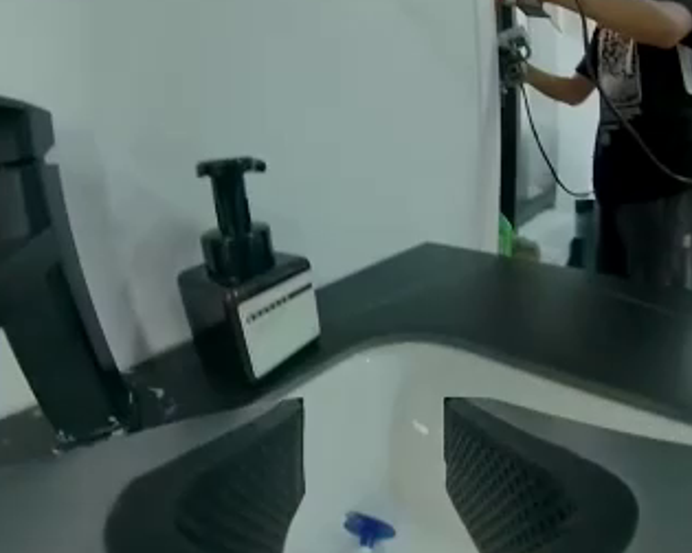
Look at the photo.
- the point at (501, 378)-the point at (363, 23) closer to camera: the point at (501, 378)
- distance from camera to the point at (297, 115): 287 mm
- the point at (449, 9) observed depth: 392 mm
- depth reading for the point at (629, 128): 494 mm
